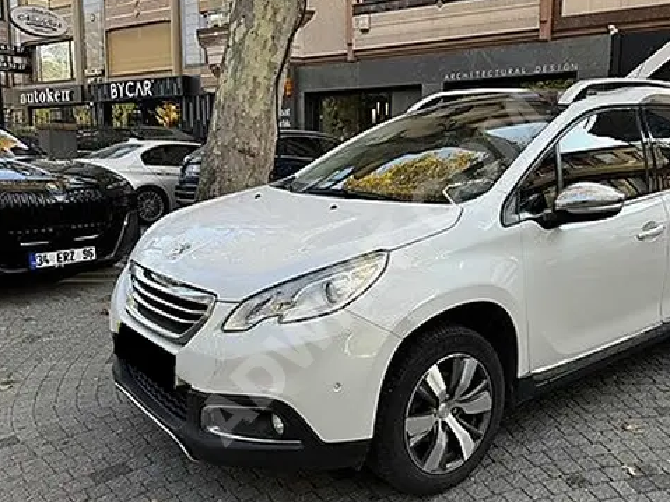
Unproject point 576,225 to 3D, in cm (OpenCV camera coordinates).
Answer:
(109, -11, 318)

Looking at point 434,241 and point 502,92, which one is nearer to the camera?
point 434,241

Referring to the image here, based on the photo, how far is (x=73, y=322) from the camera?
533 cm

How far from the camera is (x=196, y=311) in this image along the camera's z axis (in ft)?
8.77

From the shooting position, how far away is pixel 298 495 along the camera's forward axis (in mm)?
2879

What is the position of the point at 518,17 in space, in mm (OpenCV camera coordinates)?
(3207, -4083, 12465)

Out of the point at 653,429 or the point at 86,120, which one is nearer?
the point at 653,429

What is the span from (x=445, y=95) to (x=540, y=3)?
8.88 m

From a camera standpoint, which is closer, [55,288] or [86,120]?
[55,288]

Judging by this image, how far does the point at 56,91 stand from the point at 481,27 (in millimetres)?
16332

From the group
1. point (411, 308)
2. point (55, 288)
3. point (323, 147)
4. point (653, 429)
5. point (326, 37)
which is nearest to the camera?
point (411, 308)

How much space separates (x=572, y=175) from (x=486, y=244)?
743mm

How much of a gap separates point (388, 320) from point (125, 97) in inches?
833

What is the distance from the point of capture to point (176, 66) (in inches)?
817

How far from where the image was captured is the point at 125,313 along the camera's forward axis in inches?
124

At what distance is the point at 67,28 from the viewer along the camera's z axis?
21858 mm

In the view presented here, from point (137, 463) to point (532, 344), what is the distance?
1.80m

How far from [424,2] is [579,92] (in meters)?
10.8

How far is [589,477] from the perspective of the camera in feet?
9.56

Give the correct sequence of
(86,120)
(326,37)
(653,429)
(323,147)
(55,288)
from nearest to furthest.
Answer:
(653,429) < (55,288) < (323,147) < (326,37) < (86,120)

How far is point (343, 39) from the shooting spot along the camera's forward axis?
1508 centimetres

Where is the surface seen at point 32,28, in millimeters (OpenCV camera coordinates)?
(-8266, -6097, 20400)

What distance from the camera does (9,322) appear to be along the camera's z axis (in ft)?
17.5
